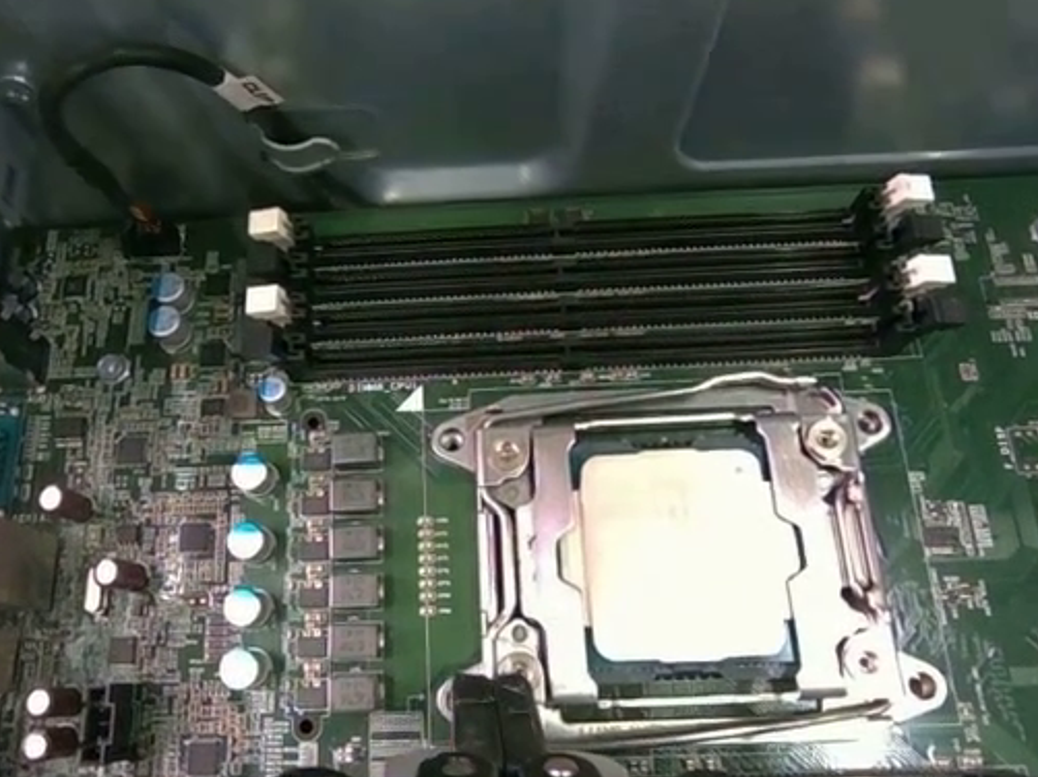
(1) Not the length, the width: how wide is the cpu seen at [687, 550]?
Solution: It measures about 0.045 meters.
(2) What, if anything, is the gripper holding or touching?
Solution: The gripper does not appear to be holding anything, although its dark fingertips are over or near the lower-left corner of the metal socket frame.
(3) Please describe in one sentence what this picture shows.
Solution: The picture shows a green computer motherboard inside a metal case, with a processor seated in a metal socket frame, a row of black memory slots above it, and dark gripper fingers at the bottom edge.
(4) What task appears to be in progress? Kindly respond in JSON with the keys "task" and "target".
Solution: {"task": "computer assembly or disassembly, apparently working around the processor socket", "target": "processor socket on a motherboard"}
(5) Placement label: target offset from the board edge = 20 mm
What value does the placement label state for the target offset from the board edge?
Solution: 20 mm
